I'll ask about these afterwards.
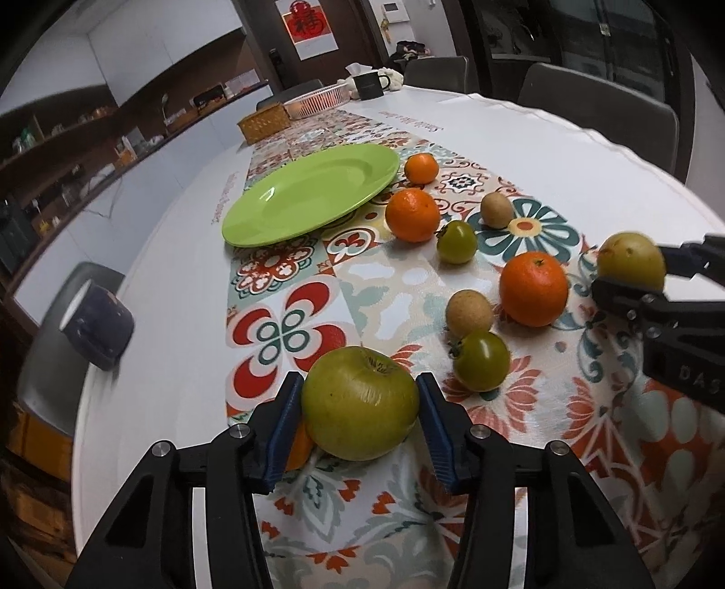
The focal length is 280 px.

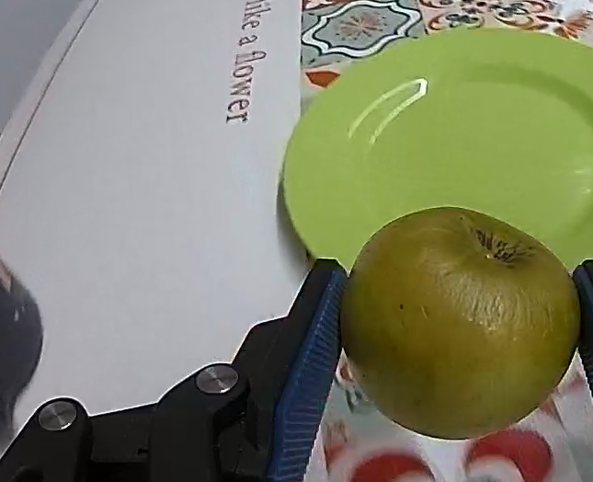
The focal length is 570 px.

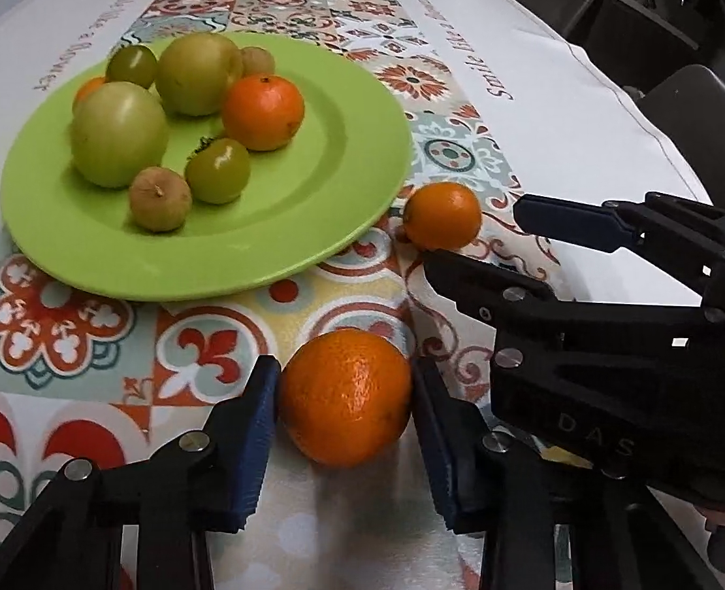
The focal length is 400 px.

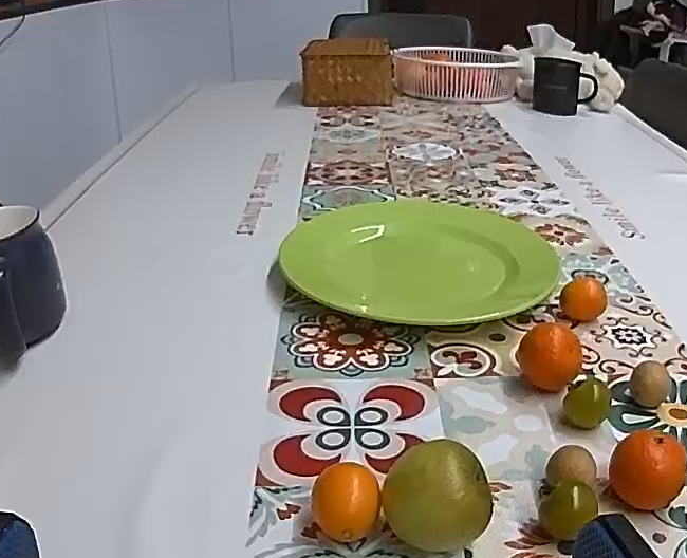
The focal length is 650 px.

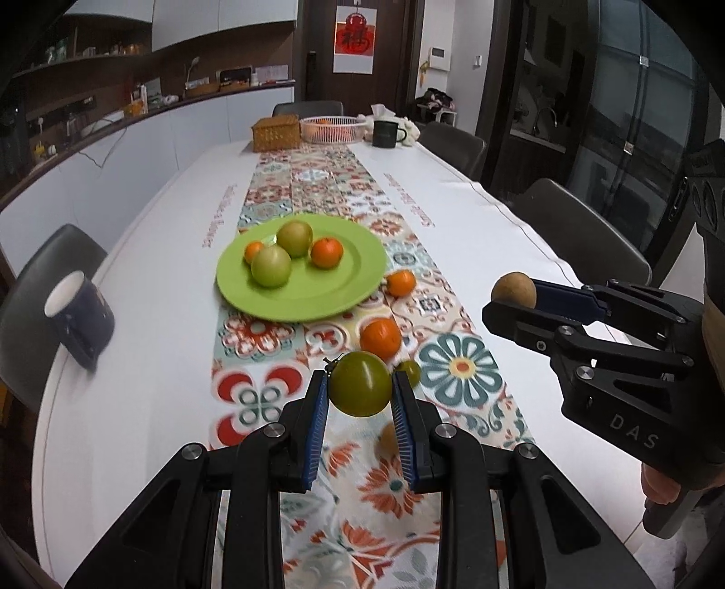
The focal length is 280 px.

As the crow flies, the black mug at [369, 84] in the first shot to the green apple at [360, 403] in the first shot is 97 cm.
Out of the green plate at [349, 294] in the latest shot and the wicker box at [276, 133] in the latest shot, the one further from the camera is the wicker box.
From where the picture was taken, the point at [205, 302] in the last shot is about 31 cm away.
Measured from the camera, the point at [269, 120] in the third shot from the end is 17 cm away.
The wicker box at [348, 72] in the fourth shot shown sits 109 cm from the camera.
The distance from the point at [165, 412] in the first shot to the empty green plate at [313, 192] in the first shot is 28 cm.
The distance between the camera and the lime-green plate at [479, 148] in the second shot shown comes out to 30 cm.
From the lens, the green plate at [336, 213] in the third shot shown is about 16 cm away.
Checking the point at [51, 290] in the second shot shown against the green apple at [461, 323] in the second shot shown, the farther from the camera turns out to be the point at [51, 290] in the second shot shown.
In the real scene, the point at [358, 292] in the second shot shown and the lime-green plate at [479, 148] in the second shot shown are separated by 22 cm, point to point.
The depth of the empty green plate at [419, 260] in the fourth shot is 53 cm.
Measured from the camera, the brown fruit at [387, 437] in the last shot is 20 cm away.
